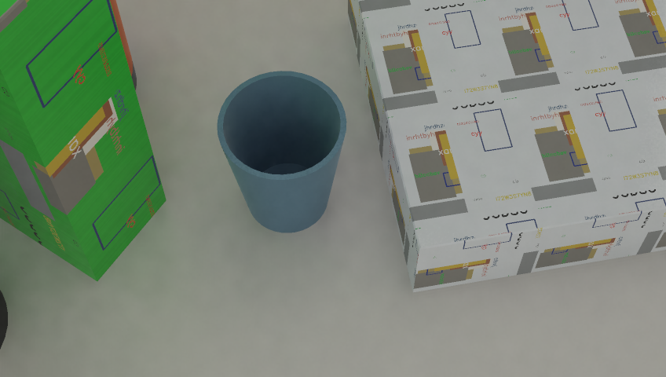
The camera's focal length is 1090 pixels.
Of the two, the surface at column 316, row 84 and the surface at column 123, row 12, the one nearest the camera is the surface at column 316, row 84.
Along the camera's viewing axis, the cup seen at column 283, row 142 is 61.1 cm out.
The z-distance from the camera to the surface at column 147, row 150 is 56.6 cm.
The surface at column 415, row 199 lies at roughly 55.7 cm from the camera.
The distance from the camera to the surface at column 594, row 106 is 58.5 cm.
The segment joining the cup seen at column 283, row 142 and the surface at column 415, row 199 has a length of 9.3 cm.
